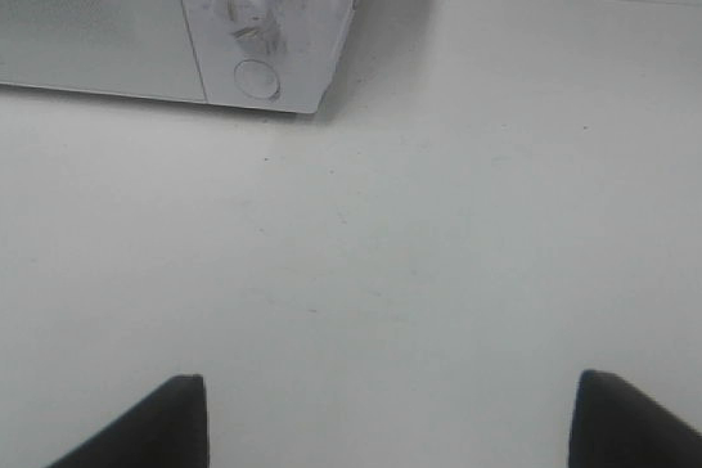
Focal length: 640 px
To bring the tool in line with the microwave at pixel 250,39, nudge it left.
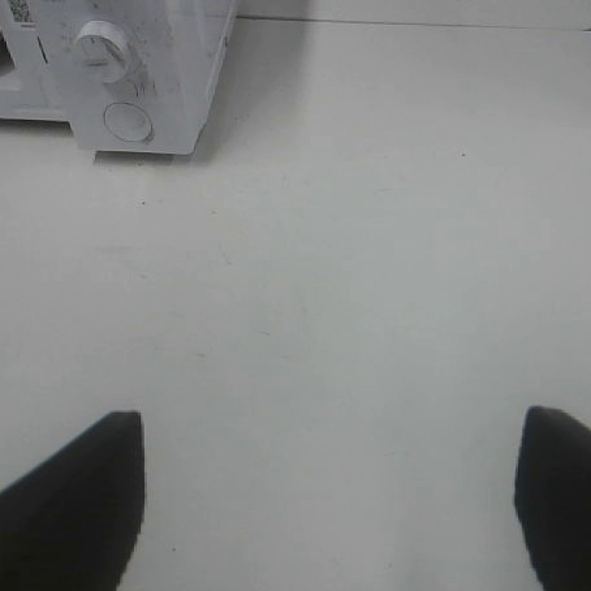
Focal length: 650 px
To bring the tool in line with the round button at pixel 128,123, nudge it left.
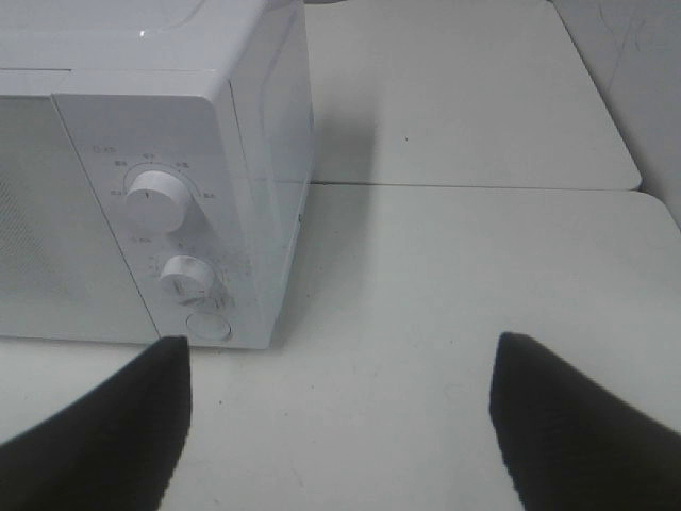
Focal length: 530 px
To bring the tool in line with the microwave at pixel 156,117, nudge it left.
